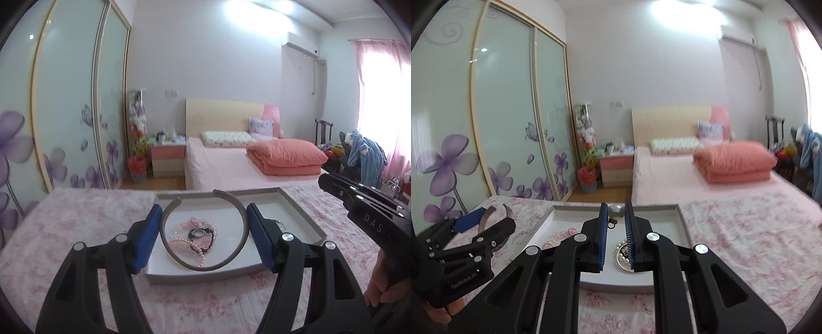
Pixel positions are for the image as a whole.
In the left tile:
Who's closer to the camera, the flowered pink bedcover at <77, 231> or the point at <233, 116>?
flowered pink bedcover at <77, 231>
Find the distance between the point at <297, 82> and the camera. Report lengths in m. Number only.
2.175
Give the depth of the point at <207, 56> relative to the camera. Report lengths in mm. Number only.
1875
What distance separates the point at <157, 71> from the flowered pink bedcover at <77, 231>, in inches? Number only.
87.9
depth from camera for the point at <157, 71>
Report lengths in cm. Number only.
185.4
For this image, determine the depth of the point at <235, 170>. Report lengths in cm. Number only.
130.8
